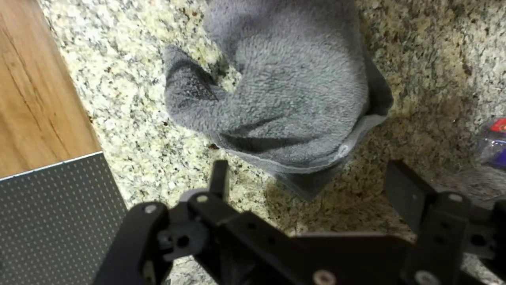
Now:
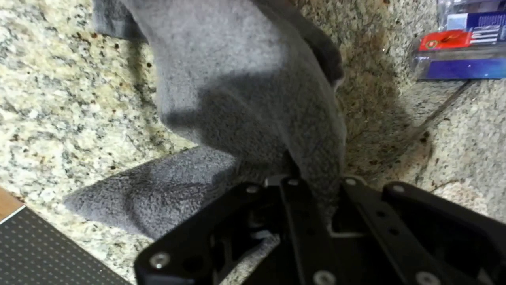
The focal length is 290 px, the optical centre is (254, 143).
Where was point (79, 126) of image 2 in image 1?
[155, 79]
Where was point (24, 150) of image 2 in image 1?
[110, 82]
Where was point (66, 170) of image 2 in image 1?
[131, 110]
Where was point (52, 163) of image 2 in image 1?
[124, 100]
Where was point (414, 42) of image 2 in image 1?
[488, 122]
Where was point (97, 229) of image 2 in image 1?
[131, 170]
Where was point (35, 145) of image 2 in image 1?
[119, 81]
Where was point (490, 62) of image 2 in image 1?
out of view
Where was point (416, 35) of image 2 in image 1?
[493, 116]
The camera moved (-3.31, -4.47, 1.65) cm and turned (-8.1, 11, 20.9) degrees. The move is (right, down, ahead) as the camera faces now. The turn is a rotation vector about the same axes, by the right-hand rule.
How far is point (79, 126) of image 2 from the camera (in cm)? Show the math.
In image 1: (155, 79)
Lens distortion: small
Corrected for the turn = (155, 79) rotated by (8.1, -11, -20.9) degrees = (56, 83)
Disparity in y = 83 − 126 = -43 px
Pixels from centre = 83 − 143 = -60 px
Depth = (focal length × move down − pixels from centre × move ahead) ÷ disparity = (290 × (-4.47) − (-60) × 1.65) ÷ (-43) = (-1296.3 − (-99)) ÷ (-43) = -1197.3 ÷ (-43) = 27.8 cm
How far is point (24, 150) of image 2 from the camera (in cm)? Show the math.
In image 1: (110, 82)
Lens distortion: small
Corrected for the turn = (110, 82) rotated by (8.1, -11, -20.9) degrees = (4, 104)
Disparity in y = 104 − 150 = -46 px
Pixels from centre = 104 − 143 = -39 px
Depth = (focal length × move down − pixels from centre × move ahead) ÷ disparity = (290 × (-4.47) − (-39) × 1.65) ÷ (-46) = (-1296.3 − (-64.35)) ÷ (-46) = -1231.95 ÷ (-46) = 26.8 cm
